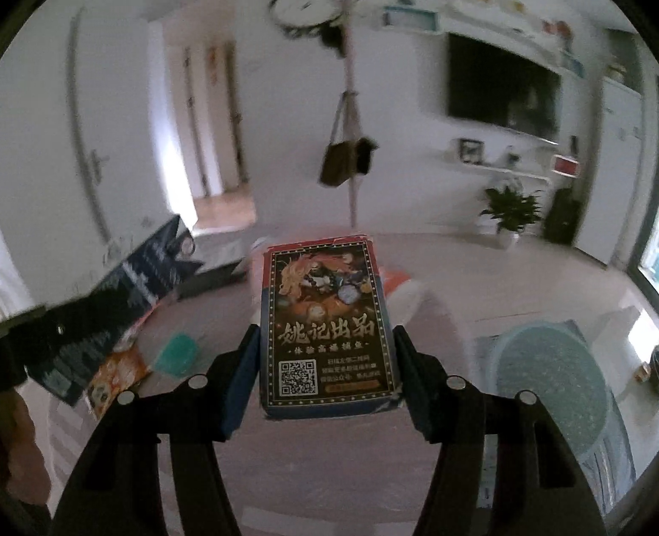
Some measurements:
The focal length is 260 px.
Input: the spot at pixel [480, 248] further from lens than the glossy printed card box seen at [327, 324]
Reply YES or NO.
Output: YES
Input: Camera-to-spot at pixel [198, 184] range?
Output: 9.0 feet
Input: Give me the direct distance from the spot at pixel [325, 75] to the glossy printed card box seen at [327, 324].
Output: 5.3 feet
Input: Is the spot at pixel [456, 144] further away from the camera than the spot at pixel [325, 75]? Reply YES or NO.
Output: YES
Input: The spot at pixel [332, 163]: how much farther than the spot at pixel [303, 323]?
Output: 3.9 feet
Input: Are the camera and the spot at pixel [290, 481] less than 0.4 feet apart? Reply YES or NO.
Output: NO
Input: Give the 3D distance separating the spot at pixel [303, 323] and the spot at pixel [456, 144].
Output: 5.9 feet
